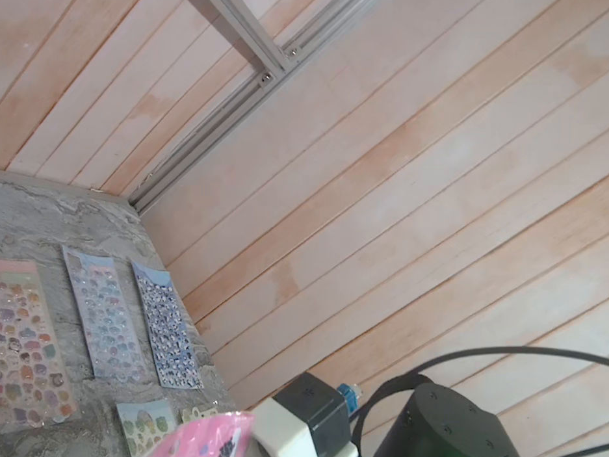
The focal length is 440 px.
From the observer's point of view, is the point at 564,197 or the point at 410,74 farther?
the point at 410,74

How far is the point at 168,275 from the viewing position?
0.766 metres

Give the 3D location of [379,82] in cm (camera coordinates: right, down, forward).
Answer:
(12.2, -22.4, 76.9)

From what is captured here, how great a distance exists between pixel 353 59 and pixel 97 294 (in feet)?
1.798

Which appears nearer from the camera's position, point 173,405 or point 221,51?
point 173,405

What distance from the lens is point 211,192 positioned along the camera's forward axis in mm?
833

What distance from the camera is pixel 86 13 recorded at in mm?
522

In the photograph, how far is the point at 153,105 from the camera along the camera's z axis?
70.9 centimetres

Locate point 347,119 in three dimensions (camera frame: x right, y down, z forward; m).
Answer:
(0.069, -0.171, 0.779)

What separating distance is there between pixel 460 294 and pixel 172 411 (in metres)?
0.472

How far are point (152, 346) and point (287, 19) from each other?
0.529 metres

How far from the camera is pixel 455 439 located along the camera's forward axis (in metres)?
0.240

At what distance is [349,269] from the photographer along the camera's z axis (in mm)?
762

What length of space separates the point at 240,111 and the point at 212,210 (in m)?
0.179

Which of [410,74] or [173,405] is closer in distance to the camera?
[173,405]

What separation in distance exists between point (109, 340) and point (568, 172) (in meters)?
0.691

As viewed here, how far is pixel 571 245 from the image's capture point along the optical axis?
676 mm

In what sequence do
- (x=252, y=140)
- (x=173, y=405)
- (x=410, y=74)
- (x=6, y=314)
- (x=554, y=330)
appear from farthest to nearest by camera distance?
1. (x=252, y=140)
2. (x=410, y=74)
3. (x=554, y=330)
4. (x=173, y=405)
5. (x=6, y=314)

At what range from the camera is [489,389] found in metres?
0.688

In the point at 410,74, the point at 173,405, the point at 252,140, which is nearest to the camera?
the point at 173,405

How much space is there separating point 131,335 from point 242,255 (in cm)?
26.8

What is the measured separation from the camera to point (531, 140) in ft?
2.304

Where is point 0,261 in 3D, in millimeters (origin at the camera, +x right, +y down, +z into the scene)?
(-359, 37, 484)
